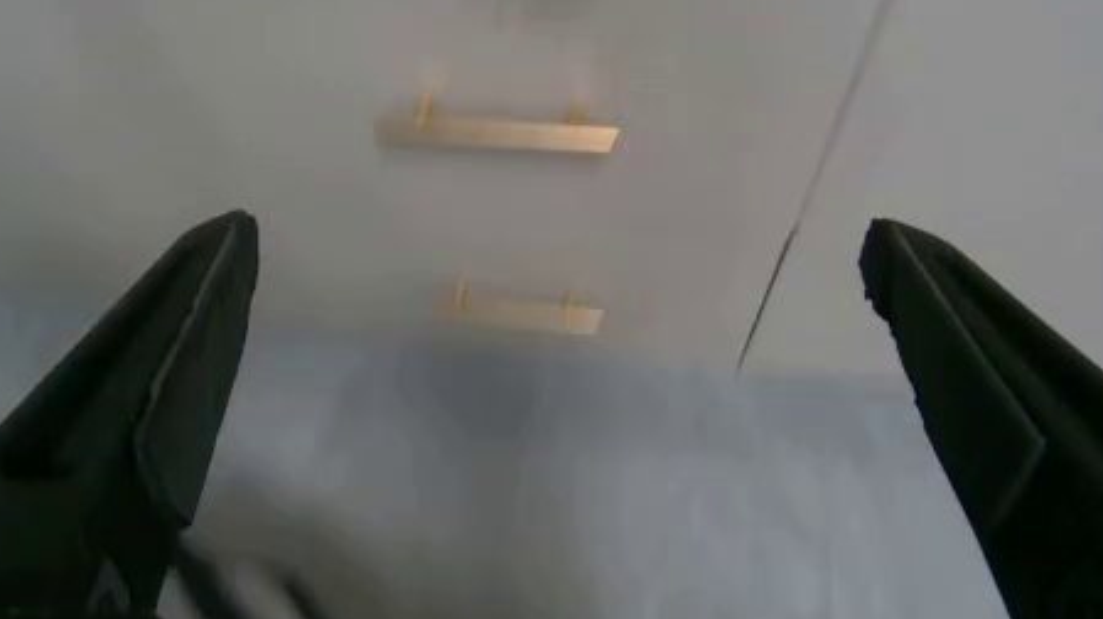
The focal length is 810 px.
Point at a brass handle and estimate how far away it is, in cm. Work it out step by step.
Pixel: (426, 128)
Opposite edges: (399, 117), (617, 130)
Size in pixels = √((617 − 399)² + (130 − 117)²) = 218 px
Physical size ≈ 14.9 cm
Distance from the camera = focal length × physical size ÷ size in pixels = 810 × 14.9 ÷ 218 = 55.4 cm
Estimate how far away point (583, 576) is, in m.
0.726
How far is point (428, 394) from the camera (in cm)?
82.0
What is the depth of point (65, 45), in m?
0.530
